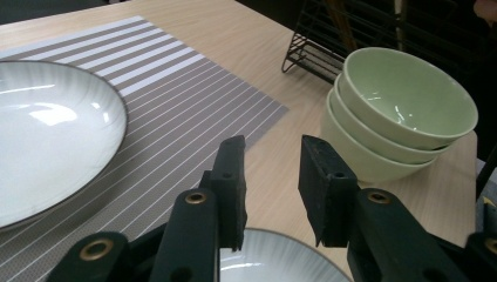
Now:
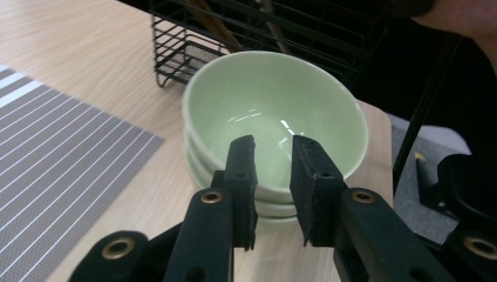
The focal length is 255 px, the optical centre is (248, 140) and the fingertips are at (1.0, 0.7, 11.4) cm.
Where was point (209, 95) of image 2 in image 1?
[343, 78]
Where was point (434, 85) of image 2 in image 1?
out of view
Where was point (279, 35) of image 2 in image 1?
[402, 37]
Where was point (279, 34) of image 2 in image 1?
[403, 37]
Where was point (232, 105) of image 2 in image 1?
[359, 88]
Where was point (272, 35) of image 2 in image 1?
[395, 37]
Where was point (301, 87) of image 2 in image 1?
[418, 80]
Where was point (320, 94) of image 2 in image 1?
[432, 88]
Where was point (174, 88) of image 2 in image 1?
[293, 74]
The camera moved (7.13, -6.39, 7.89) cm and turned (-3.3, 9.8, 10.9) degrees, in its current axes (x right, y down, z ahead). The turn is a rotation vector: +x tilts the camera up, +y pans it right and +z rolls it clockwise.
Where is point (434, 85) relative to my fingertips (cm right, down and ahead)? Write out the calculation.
In image 1: out of view, so can't triangulate
Depth ≈ 24.3 cm
Right of the camera ≈ 17.9 cm
Down from the camera ≈ -5.4 cm
From the fingertips = (right, down, depth) − fingertips = (17.9, -5.4, 24.3) − (1.0, 0.7, 11.4) = (16.9, -6.1, 12.9) cm
Between the fingers? no
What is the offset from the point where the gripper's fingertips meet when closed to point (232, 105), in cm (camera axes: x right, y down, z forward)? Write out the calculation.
In image 1: (359, 88)
Lens distortion: small
Without the rotation = (359, 88) rotated by (3.3, -9.8, -10.9) degrees = (299, 60)
Disparity in x = 299 − 232 = 67 px
Pixels from centre = 299 − 248 = 51 px
Depth = (focal length × move right − pixels from centre × move ahead) ÷ disparity = (255 × 7.13 − 51 × 7.89) ÷ 67 = (1818.15 − 402.39) ÷ 67 = 1415.76 ÷ 67 = 21.1 cm
Right of the camera = (x − centre x) × depth ÷ focal length = (232 − 248) × 21.1 ÷ 255 = -1.3 cm
Down from the camera = (y − centre y) × depth ÷ focal length = (105 − 140) × 21.1 ÷ 255 = -2.9 cm
From the fingertips = (right, down, depth) − fingertips = (-1.3, -2.9, 21.1) − (1.0, 0.7, 11.4) = (-2.3, -3.6, 9.7) cm
Between the fingers? no
